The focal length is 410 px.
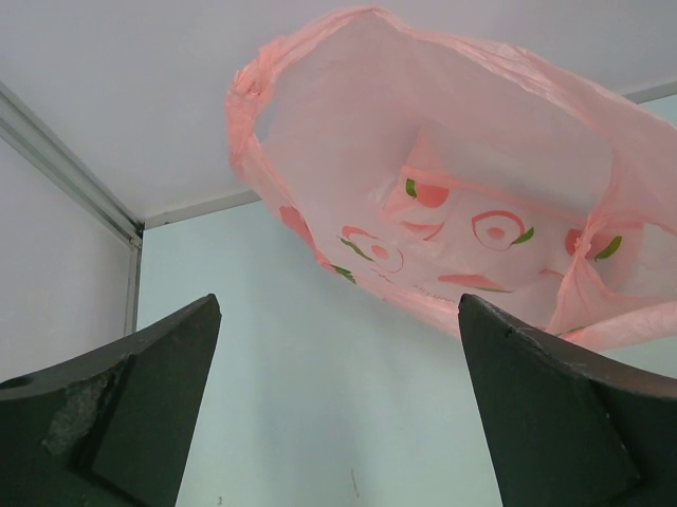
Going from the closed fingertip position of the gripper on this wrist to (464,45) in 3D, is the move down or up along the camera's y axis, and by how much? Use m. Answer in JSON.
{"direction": "up", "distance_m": 0.175}

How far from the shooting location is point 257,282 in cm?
54.3

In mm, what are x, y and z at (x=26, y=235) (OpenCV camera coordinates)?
(-347, -24, 451)

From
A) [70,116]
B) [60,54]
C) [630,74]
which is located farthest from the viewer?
[630,74]

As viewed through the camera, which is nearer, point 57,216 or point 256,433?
point 256,433

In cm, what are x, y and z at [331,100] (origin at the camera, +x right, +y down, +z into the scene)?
(-1.1, -15.6, 41.2)

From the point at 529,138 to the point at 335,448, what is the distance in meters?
0.399

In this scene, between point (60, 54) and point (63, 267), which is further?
point (63, 267)

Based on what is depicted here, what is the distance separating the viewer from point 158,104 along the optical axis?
48.8 cm

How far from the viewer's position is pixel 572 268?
393mm

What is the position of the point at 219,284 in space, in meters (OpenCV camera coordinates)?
(-0.164, 0.037, 0.551)

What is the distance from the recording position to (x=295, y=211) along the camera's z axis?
339 millimetres

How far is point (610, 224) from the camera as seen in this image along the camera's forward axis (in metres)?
0.478

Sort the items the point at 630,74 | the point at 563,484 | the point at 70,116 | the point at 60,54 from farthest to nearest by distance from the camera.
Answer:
the point at 630,74, the point at 70,116, the point at 60,54, the point at 563,484

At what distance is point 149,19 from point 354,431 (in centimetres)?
46.9

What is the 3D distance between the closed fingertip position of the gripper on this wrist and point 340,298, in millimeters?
365

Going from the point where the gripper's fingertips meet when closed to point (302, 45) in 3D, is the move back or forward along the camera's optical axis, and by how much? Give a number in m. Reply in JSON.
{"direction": "forward", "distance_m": 0.144}

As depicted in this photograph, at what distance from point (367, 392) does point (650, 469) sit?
40.6cm

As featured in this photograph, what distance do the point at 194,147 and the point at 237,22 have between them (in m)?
0.181

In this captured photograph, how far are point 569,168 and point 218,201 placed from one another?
48.3 cm

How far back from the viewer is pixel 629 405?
62 mm

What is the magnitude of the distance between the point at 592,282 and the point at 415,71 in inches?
10.23

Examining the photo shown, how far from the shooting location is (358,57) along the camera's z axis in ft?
1.226

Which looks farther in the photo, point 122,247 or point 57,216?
point 122,247

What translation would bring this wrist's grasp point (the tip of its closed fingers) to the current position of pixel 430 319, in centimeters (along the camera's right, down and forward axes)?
(6.9, 3.0, 16.5)

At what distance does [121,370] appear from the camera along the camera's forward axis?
85 millimetres

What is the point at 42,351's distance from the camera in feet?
1.425
